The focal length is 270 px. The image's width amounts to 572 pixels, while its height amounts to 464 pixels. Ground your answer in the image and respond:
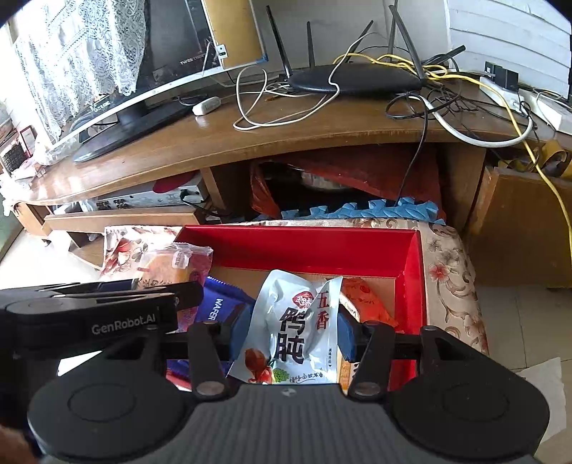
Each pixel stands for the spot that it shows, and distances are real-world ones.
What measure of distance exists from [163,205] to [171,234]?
0.07 m

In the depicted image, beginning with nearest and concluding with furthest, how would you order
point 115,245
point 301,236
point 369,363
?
1. point 369,363
2. point 301,236
3. point 115,245

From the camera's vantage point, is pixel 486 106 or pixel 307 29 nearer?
pixel 486 106

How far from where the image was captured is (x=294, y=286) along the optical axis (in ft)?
0.49

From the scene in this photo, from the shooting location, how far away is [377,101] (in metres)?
0.34

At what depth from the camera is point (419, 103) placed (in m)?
0.30

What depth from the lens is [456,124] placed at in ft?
0.85

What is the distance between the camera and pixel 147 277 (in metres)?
0.19

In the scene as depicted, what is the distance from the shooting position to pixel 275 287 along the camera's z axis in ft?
0.50

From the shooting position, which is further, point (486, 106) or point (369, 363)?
point (486, 106)

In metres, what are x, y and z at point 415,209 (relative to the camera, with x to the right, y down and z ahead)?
(0.186, -0.056, 0.359)

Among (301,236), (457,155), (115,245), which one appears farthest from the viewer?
(115,245)

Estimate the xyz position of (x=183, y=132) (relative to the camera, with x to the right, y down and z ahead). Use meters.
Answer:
(-0.191, -0.210, 0.427)

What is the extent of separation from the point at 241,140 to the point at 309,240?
16.2 cm

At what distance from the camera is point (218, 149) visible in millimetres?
328

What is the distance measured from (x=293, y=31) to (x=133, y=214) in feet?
1.79

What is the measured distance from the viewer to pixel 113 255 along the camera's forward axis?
43.2cm

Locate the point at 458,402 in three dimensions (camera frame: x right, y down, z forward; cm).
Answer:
(3.9, 3.6, 4.4)

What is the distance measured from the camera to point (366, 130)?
28.4cm

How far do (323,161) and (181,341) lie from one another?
373mm

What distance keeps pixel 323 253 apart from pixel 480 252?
0.26 m

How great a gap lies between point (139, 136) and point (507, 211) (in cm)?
69.6

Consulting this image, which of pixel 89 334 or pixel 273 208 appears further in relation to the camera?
pixel 273 208
